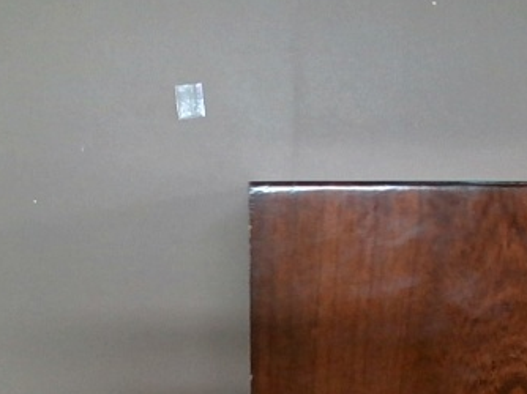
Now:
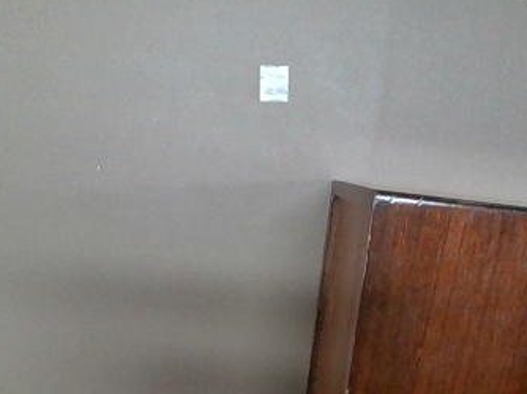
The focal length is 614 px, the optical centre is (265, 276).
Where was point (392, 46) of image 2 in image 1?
[297, 52]
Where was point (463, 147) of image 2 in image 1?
[379, 139]
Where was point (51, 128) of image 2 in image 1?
out of view
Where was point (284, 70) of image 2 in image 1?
[198, 87]
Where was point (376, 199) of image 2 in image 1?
[252, 190]
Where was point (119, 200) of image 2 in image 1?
[57, 229]
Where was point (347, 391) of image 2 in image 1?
[251, 377]
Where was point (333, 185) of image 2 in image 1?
hidden
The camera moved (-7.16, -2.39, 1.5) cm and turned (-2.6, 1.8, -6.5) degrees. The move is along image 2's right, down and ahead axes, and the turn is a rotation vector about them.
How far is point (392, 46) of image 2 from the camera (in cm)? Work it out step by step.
Same point in image 1: (297, 52)
Lens distortion: small
Corrected for the turn = (297, 52) rotated by (2.6, -1.8, 6.5) degrees = (305, 24)
Parallax in x = 305 - 392 = -87 px
Pixels from centre = 305 - 265 = 40 px
Depth = (focal length · move right - pixels from centre · move ahead) / parallax = (614 · (-7.16) - 40 · 1.5) / (-87) = (-4396.24 - 60) / (-87) = -4456.24 / (-87) = 51.2 cm
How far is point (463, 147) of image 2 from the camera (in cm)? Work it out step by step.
Same point in image 1: (379, 139)
Lens distortion: small
Corrected for the turn = (379, 139) rotated by (2.6, -1.8, 6.5) degrees = (377, 123)
Parallax in x = 377 - 463 = -86 px
Pixels from centre = 377 - 265 = 112 px
Depth = (focal length · move right - pixels from centre · move ahead) / parallax = (614 · (-7.16) - 112 · 1.5) / (-86) = (-4396.24 - 168) / (-86) = -4564.24 / (-86) = 53.1 cm
